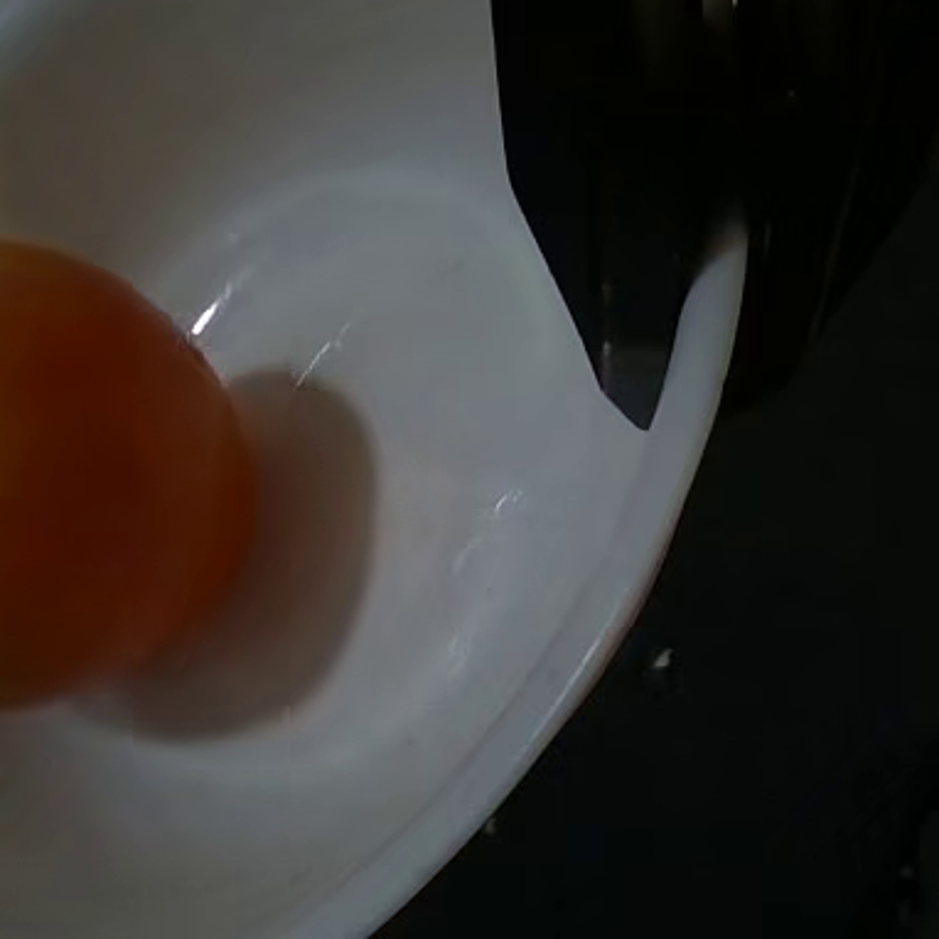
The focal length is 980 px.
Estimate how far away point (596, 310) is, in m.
0.077
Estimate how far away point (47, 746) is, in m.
0.142
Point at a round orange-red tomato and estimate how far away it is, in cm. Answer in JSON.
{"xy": [18, 497], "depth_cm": 11.2}
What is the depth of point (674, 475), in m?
0.073
